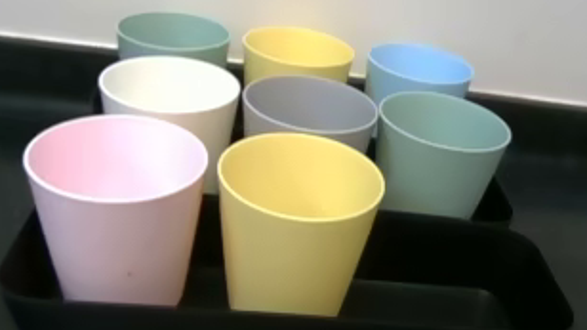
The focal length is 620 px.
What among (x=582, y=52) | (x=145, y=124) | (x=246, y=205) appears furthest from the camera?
(x=582, y=52)

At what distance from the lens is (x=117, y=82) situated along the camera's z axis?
1.166ft

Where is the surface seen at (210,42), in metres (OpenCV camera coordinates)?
(-0.057, -0.084, 0.441)

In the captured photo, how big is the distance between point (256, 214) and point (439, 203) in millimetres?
135

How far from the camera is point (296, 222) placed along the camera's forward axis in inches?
9.51

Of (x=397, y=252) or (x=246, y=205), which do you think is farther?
(x=397, y=252)

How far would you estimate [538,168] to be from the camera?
1.671 ft

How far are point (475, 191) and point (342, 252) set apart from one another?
0.119 m

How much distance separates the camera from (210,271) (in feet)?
1.104

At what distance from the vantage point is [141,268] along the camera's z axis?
26.4cm

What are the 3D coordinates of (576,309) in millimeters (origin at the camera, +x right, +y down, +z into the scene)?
(168, 86, 352)

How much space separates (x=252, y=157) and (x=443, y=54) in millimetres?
228

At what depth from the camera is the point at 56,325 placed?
0.847 ft

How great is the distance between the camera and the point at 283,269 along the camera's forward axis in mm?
258

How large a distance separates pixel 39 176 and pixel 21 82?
0.259 meters

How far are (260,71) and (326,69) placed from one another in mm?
43

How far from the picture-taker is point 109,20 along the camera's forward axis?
1.574ft

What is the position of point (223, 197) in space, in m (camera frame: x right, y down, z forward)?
(-0.029, 0.014, 0.261)

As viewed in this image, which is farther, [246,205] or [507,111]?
[507,111]

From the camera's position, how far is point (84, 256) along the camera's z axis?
258mm

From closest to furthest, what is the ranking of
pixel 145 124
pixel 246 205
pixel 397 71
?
pixel 246 205
pixel 145 124
pixel 397 71

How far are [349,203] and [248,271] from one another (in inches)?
2.39

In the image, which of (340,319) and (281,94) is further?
(281,94)
